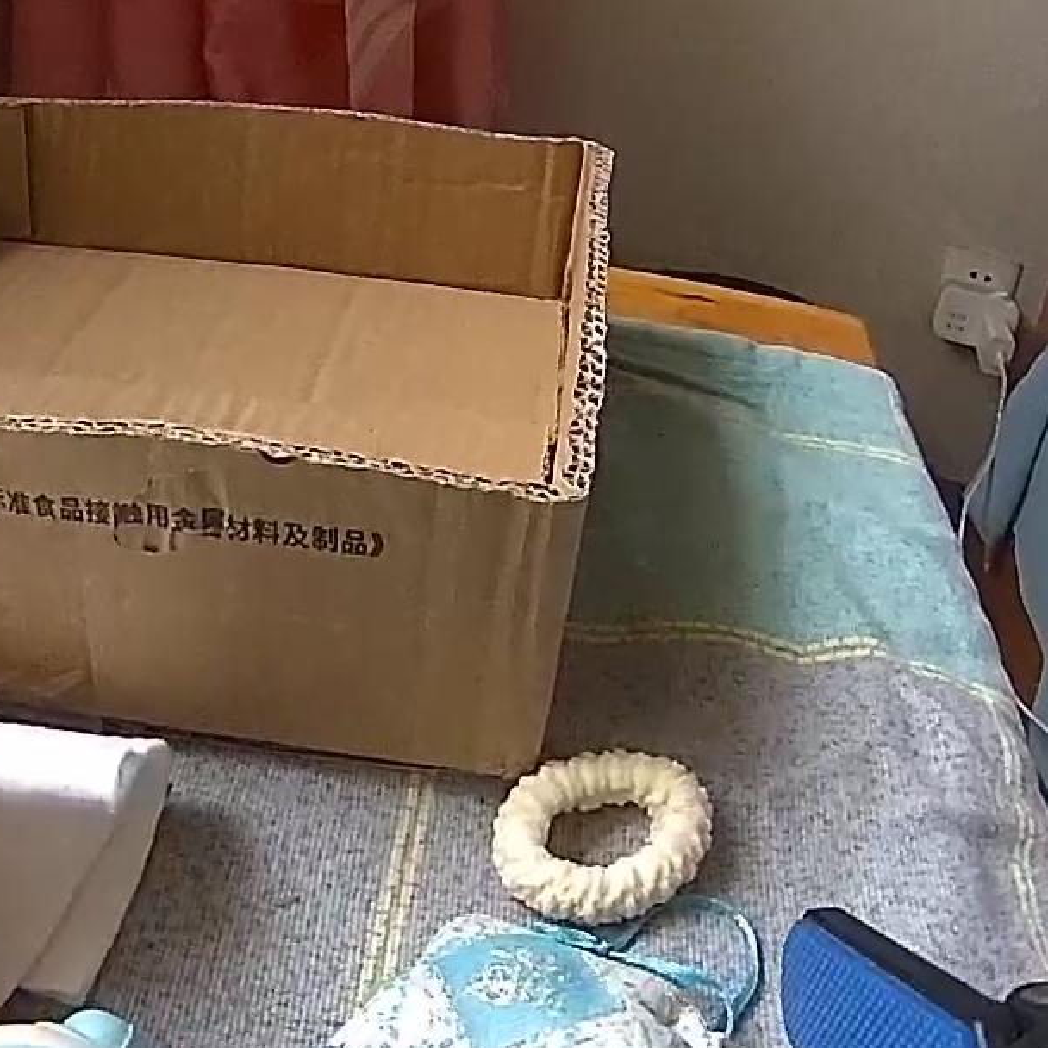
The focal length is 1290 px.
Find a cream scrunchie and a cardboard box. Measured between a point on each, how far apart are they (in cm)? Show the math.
Cream scrunchie: at (623, 890), depth ≈ 24.9 cm
Cardboard box: at (116, 516), depth ≈ 24.6 cm
Gap in the image plane ≈ 12.4 cm
Depth gap = 24.9 - 24.6 = 0.3 cm
Distance = sqrt(gap in the image plane^2 + depth gap^2) = sqrt(12.4^2 + 0.3^2) = 12.4 cm
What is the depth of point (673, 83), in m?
1.167
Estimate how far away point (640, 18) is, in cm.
113.5
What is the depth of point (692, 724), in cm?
30.0
